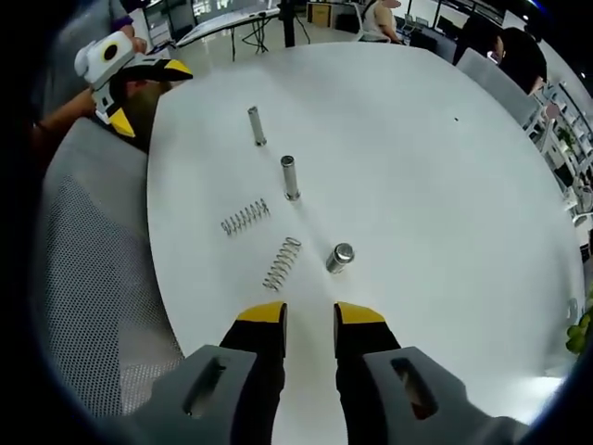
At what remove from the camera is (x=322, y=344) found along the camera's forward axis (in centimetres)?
15.0

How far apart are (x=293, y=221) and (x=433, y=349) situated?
0.679ft

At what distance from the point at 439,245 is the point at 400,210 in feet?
0.205

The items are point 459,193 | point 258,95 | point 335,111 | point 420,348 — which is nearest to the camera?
point 420,348

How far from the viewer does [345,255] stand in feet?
0.416

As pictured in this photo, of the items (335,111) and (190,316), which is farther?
(335,111)

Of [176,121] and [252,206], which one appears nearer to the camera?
[252,206]

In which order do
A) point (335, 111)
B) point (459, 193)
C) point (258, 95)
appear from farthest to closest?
1. point (258, 95)
2. point (335, 111)
3. point (459, 193)

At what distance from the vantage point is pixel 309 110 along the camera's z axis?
0.909ft

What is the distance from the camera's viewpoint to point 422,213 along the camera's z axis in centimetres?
20.0

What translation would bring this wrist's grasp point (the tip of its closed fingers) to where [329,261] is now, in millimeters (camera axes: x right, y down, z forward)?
(18, -24, 45)

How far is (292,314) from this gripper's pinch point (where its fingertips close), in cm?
4.7

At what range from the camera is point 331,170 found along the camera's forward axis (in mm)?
226

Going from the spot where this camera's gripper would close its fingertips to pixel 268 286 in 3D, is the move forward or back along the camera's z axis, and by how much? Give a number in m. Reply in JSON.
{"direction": "forward", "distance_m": 0.048}

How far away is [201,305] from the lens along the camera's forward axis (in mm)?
165

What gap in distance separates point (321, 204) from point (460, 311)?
20.5 centimetres

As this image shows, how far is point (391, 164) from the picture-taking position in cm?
23.0

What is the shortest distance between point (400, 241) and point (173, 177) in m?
0.304

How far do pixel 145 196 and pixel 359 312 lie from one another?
0.330 meters

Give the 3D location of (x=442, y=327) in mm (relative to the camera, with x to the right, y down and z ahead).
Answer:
(146, 115, 145)

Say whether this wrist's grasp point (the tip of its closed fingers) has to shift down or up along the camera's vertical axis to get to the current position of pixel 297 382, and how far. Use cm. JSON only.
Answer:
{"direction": "down", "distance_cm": 8.8}

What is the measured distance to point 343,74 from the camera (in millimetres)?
341

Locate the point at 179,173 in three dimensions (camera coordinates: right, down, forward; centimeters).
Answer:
(-17.9, -6.5, 23.4)

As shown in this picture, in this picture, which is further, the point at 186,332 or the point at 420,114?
the point at 420,114

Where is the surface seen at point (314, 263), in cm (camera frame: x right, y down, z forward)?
(1.0, 4.2, 18.2)

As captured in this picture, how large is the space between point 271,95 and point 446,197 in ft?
1.075

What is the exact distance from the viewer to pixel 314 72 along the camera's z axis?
34.3 centimetres
